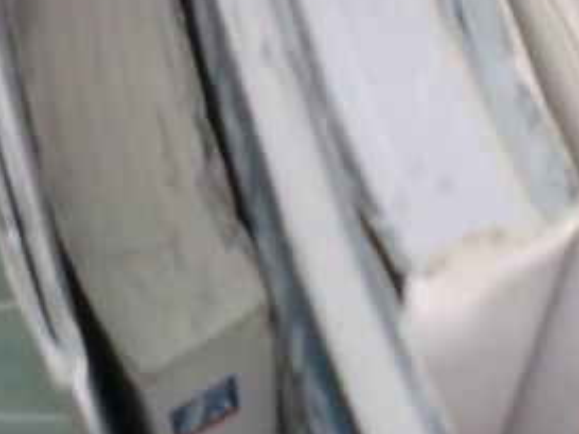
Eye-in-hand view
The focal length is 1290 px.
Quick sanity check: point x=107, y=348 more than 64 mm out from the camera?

Yes

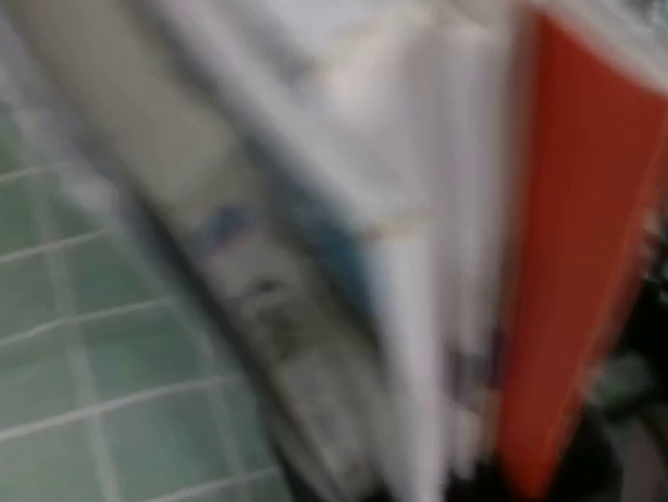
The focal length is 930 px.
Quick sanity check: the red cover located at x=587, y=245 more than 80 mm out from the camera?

Yes

